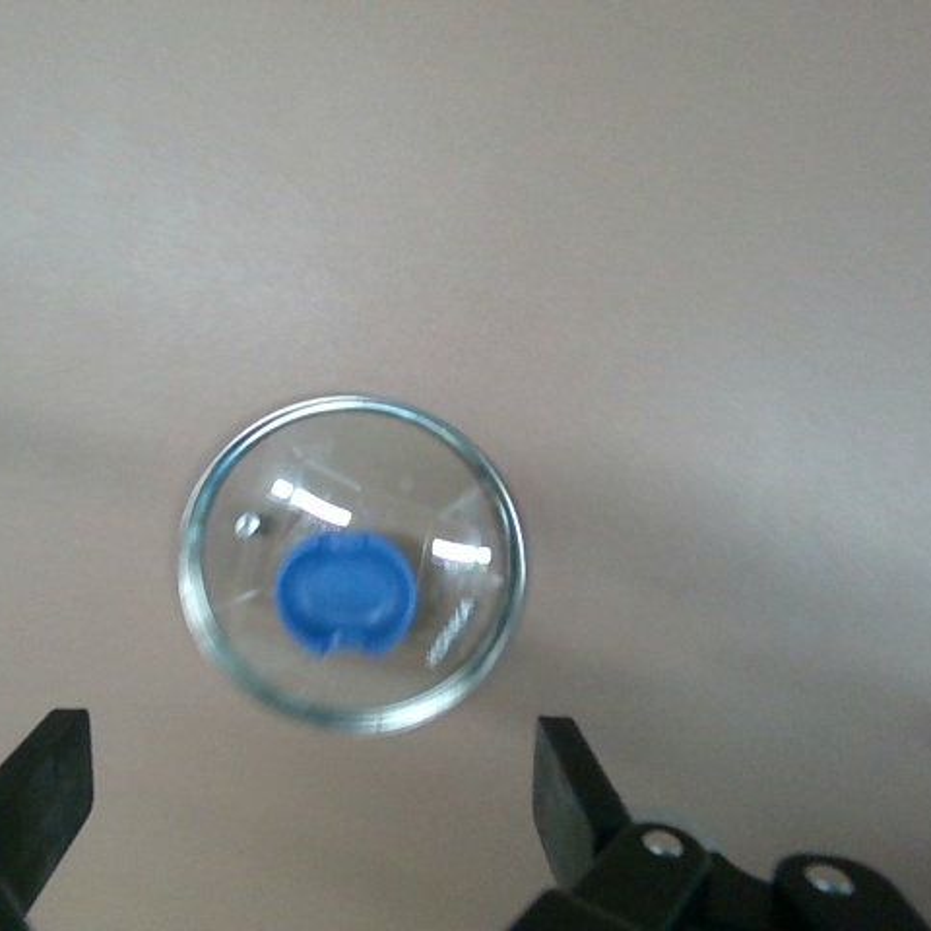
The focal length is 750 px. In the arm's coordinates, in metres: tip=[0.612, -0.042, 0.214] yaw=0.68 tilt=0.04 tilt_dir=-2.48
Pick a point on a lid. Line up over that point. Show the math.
Lid: pixel (352, 571)
Where the gripper would land: (353, 585)
Error right in the picture ≈ -0.001 m
Error up in the picture ≈ 0.007 m
Picture right, in the arm's axes = (cos(yaw), sin(yaw)) = (cos(0.68), sin(0.68)) = (0.778, 0.629)
Picture up, in the arm's axes = (-sin(yaw), cos(yaw)) = (-0.629, 0.778)
Move = error right · picture right + error up · picture up = -0.001 · (0.778, 0.629) + 0.007 · (-0.629, 0.778) = (-0.005, 0.005) m
Target = tip + move = (0.612, -0.042) + (-0.005, 0.005) = (0.607, -0.037) m
Distance to move = √((-0.005)² + 0.005²) = 0.007 m
Lined up before the move (within 0.02 m)? 0.007 < 0.02, so yes
